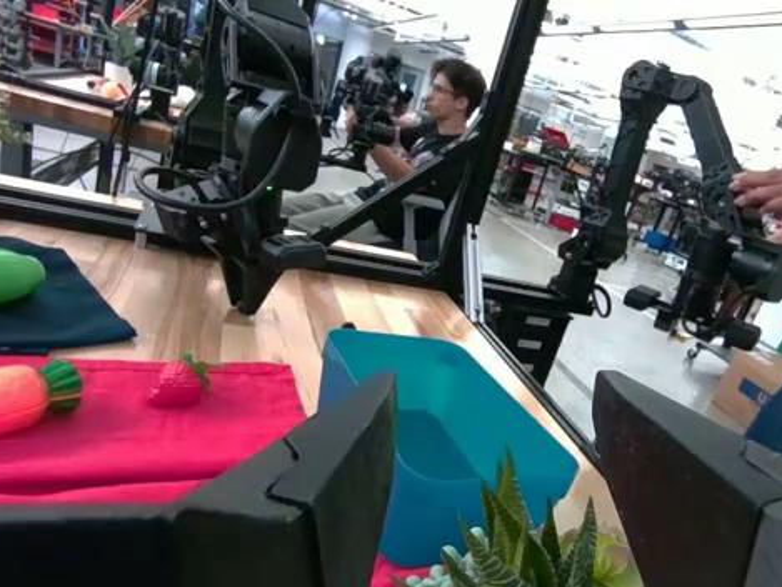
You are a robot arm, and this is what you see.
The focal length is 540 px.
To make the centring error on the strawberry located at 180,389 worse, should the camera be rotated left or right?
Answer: Right
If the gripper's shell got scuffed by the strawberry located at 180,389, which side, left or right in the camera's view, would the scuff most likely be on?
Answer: Left
